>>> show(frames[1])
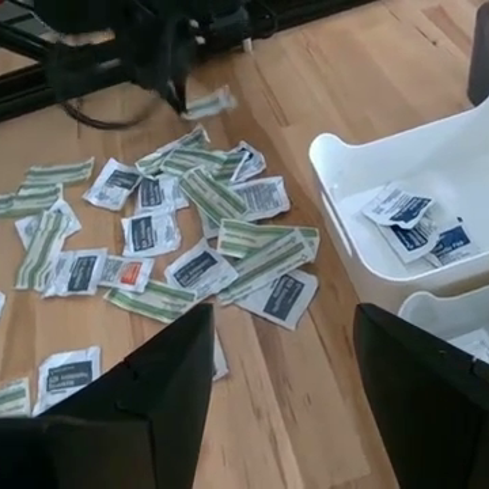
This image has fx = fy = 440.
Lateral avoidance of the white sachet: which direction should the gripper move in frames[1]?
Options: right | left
right

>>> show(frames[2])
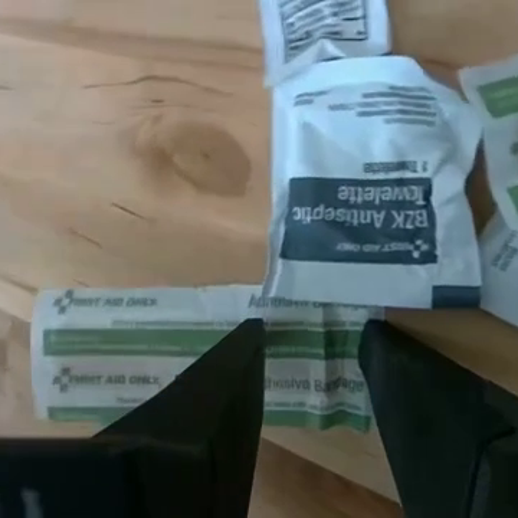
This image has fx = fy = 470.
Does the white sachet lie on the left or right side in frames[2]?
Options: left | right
right

